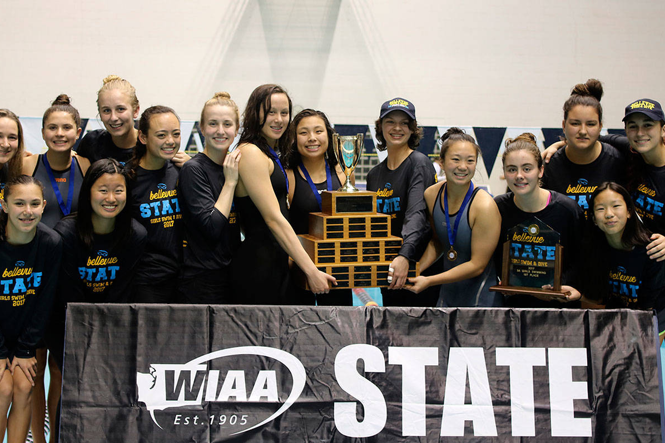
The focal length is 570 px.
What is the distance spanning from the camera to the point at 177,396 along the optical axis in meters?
2.37

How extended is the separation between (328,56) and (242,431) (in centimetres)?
718

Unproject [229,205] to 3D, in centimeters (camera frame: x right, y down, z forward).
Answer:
(-51, -8, 283)

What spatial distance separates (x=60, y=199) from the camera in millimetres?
3146

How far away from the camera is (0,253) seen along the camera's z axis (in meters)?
2.61

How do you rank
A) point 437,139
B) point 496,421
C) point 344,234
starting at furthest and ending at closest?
point 437,139 > point 344,234 > point 496,421

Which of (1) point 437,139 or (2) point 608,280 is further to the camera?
(1) point 437,139

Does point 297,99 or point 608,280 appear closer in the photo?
point 608,280

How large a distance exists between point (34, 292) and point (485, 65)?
7708mm

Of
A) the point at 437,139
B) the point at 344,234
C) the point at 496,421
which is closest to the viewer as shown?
the point at 496,421

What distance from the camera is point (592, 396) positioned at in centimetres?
242

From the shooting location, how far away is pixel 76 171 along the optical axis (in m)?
3.27

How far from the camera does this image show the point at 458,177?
116 inches

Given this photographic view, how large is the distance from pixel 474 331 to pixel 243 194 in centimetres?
132

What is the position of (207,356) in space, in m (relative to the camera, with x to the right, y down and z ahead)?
(-0.53, 0.57, 2.41)

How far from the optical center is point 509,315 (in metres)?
2.48

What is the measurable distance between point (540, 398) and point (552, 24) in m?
7.87

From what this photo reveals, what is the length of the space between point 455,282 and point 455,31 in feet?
21.9

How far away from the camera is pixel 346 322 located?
247 centimetres

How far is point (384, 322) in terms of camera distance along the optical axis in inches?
97.2

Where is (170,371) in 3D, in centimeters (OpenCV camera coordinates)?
(-68, 63, 238)

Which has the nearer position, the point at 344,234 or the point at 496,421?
the point at 496,421

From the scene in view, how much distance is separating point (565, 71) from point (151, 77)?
6321 millimetres
